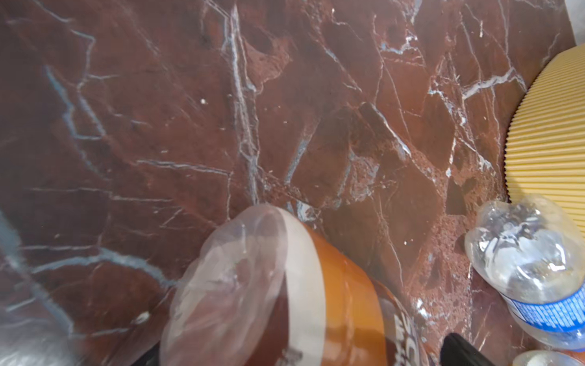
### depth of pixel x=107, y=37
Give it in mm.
roughly 103mm

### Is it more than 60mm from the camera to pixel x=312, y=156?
yes

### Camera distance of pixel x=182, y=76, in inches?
roughly 4.5in

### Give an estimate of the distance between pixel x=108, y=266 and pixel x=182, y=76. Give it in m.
roughly 0.073m

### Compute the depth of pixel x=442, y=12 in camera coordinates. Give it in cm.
roughly 18.4cm

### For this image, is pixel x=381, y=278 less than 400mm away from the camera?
yes

